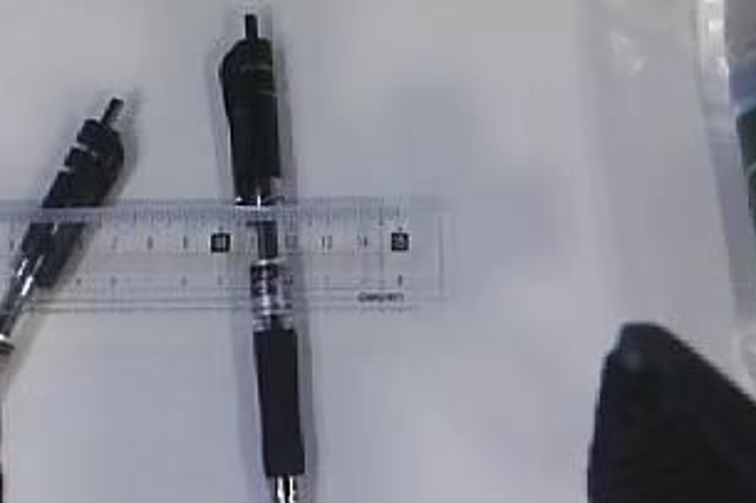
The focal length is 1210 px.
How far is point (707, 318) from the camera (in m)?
0.331
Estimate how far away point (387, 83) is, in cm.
35.9
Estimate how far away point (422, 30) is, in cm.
36.2
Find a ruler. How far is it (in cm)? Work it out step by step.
Position in the image: (360, 253)
Edges: (144, 201), (145, 310)
Apparent span = √((145 - 144)² + (310 - 201)²) = 109 px
True span ≈ 3.1 cm
Distance from the camera = focal length · true span / apparent span = 1210 · 3.1 / 109 = 34.4 cm
